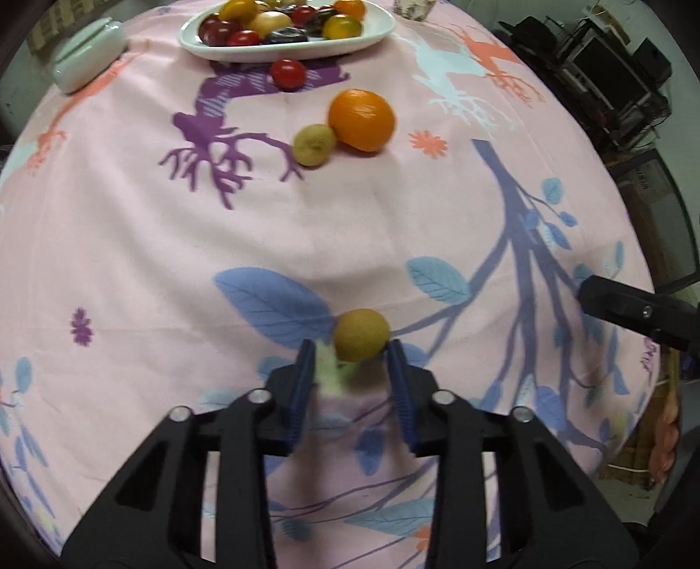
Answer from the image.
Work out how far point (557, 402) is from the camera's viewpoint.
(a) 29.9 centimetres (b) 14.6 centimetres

(b) 14.6 centimetres

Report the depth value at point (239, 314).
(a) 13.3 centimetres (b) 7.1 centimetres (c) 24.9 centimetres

(a) 13.3 centimetres

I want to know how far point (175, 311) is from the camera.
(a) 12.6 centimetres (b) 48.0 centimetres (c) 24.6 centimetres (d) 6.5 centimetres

(a) 12.6 centimetres

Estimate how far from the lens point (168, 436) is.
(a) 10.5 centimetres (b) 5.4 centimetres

(b) 5.4 centimetres

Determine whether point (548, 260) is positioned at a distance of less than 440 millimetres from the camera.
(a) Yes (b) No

(a) Yes

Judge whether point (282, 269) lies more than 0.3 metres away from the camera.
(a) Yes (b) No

(b) No

